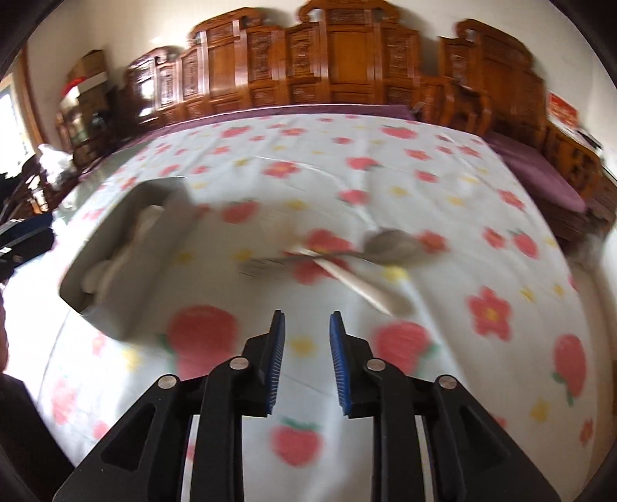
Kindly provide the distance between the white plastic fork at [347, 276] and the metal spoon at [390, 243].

6.0 cm

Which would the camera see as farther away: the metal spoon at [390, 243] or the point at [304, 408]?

the metal spoon at [390, 243]

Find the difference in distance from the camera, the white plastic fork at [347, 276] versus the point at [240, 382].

14.0 cm

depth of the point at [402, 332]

17.1 cm

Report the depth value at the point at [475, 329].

16.1 cm

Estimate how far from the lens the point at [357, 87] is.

92.0 cm

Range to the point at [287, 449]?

12.3 cm

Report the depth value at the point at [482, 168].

33.1 cm

